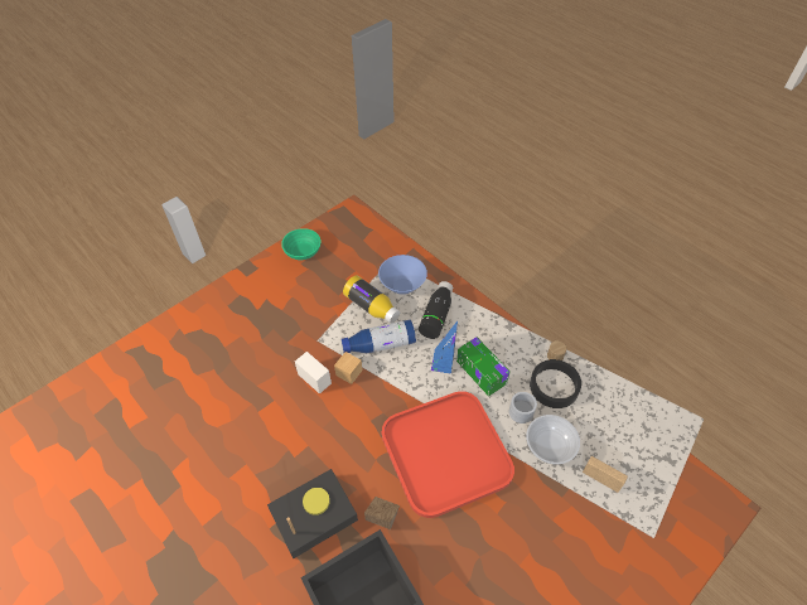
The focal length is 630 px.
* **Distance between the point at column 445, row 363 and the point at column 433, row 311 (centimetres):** 11
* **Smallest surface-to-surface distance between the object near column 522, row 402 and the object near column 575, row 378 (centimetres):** 2
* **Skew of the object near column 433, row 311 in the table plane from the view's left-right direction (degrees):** 71
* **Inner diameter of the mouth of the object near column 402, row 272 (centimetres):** 10
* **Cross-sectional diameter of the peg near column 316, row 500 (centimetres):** 4
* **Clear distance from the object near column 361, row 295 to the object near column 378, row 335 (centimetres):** 1
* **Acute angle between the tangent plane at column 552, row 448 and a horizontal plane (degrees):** 0
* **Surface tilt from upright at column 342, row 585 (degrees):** 90
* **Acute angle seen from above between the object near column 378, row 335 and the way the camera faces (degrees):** 76
